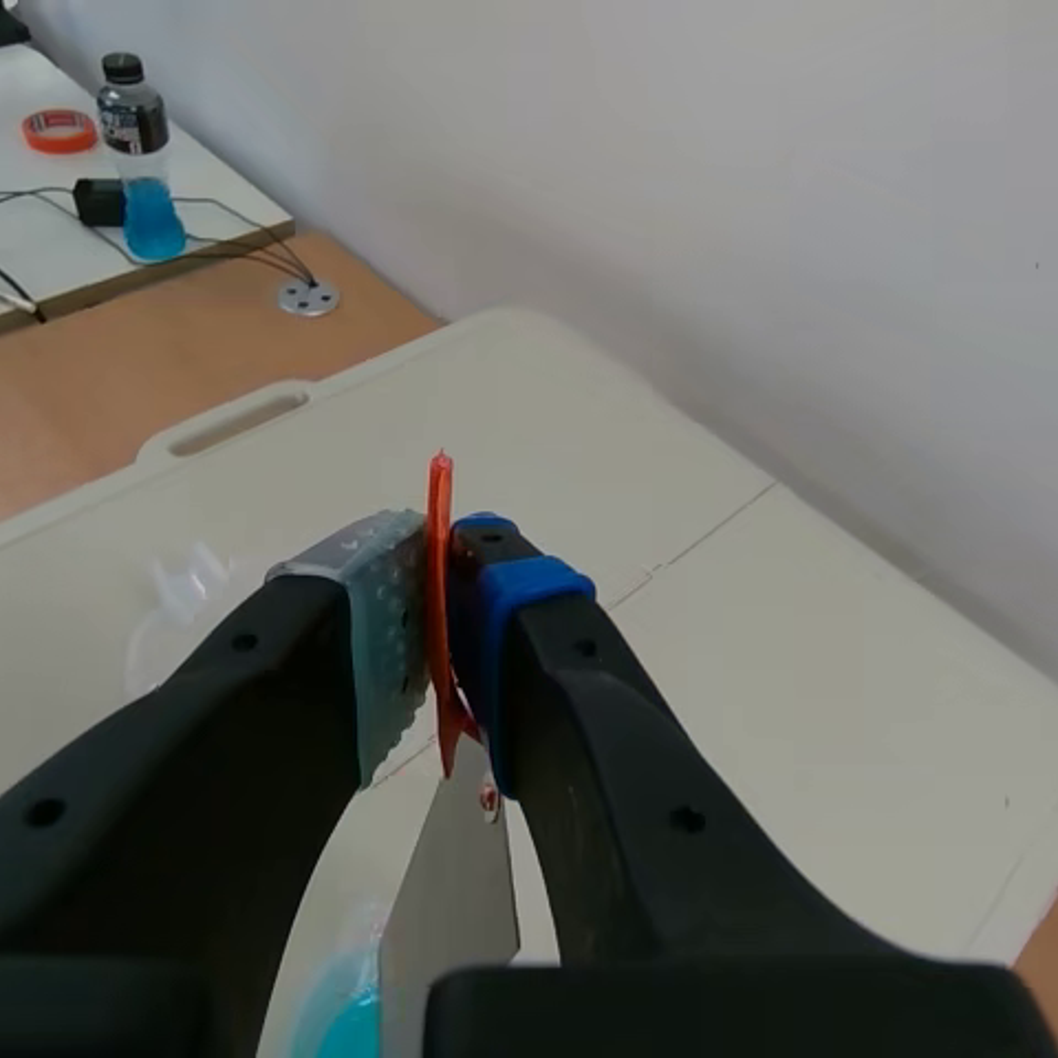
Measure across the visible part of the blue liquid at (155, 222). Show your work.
Real size ≈ 9.2 cm
Endpoints: (155, 179), (155, 258)
Size in the image = 258 − 179 = 79 px
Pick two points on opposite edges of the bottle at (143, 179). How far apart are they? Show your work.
Real size ≈ 22.5 cm
Endpoints: (121, 54), (158, 258)
Size in the image = √((158 − 121)² + (258 − 54)²) = 207 px
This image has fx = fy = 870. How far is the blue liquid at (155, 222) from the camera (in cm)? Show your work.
Distance from the camera = focal length × real size ÷ size in the image = 870 × 9.2 ÷ 79 = 101.3 cm
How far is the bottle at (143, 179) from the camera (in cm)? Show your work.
Distance from the camera = focal length × real size ÷ size in the image = 870 × 22.5 ÷ 207 = 94.6 cm
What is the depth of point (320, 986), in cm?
37.7
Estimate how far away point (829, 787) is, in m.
0.479
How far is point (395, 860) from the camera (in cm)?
42.2
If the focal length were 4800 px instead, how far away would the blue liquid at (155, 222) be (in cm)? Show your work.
Distance from the camera = focal length × real size ÷ size in the image = 4800 × 9.2 ÷ 79 = 559.0 cm
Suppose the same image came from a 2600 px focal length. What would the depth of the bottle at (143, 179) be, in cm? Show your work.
Distance from the camera = focal length × real size ÷ size in the image = 2600 × 22.5 ÷ 207 = 282.6 cm
